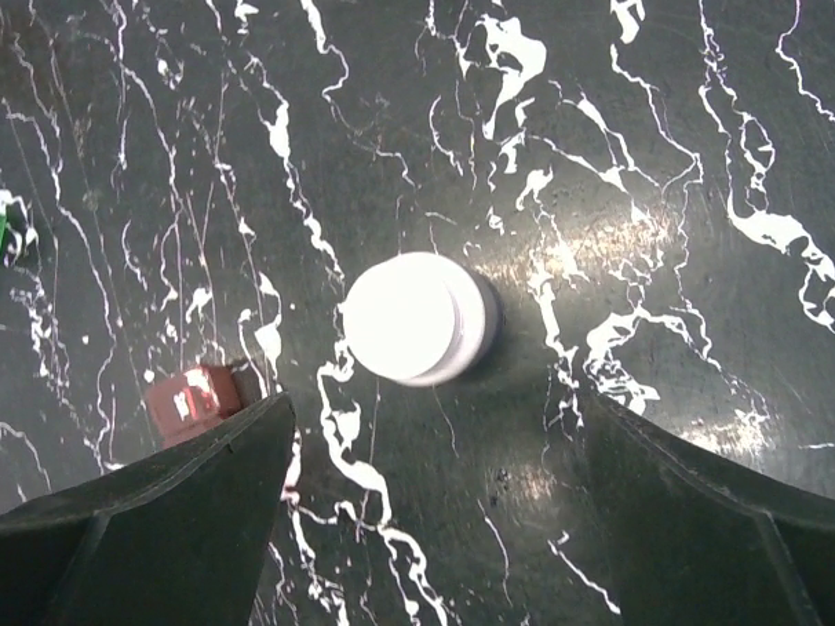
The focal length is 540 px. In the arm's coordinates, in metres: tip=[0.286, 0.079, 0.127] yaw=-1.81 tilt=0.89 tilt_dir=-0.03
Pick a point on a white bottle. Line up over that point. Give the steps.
White bottle: pixel (420, 320)
Spot straight below the gripper: (497, 376)
Gap right in the picture ≈ -0.012 m
Gap up in the picture ≈ 0.025 m
Picture right, in the arm's axes = (cos(yaw), sin(yaw)) = (cos(-1.81), sin(-1.81)) = (-0.237, -0.972)
Picture up, in the arm's axes = (-sin(yaw), cos(yaw)) = (0.972, -0.237)
Move = gap right * picture right + gap up * picture up = -0.012 * (-0.237, -0.972) + 0.025 * (0.972, -0.237) = (0.027, 0.006) m
Goal = tip + move = (0.286, 0.079) + (0.027, 0.006) = (0.313, 0.085) m
Length of the move = sqrt(0.027^2 + 0.006^2) = 0.028 m
Already lined up (within 0.02 m)? 0.028 >= 0.02, so no
